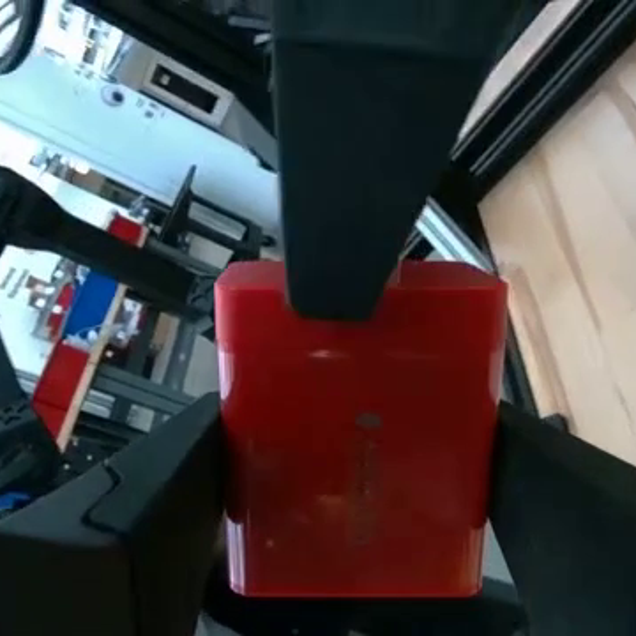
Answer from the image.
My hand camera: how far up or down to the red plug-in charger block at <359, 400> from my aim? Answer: Up by 0.013 m
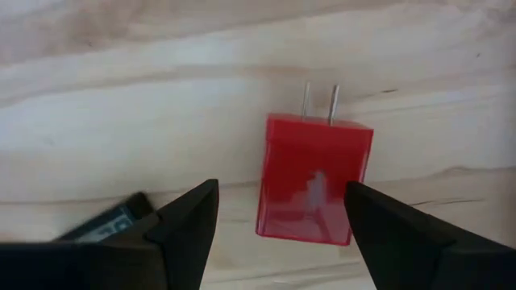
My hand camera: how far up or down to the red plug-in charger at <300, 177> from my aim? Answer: Up by 0.006 m
